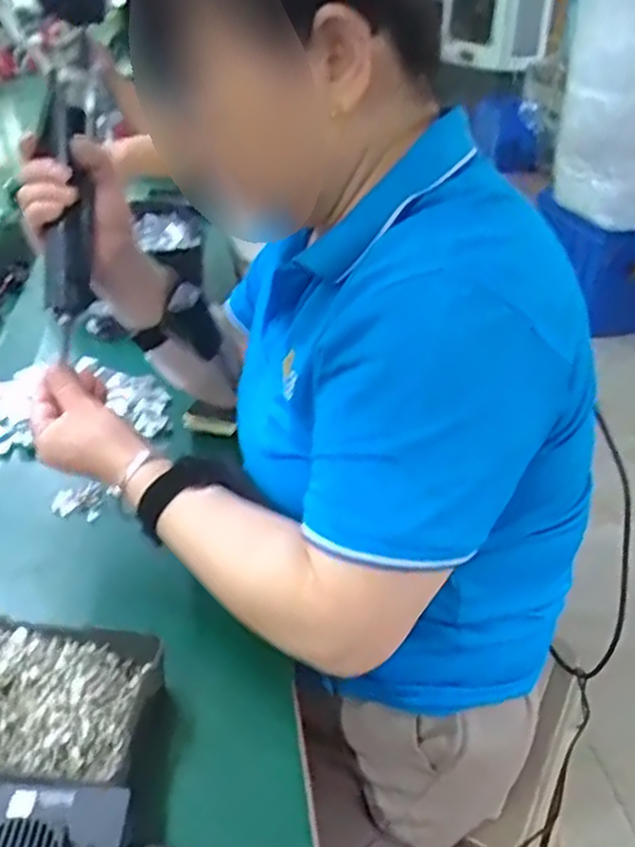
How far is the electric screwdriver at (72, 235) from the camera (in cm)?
59.5
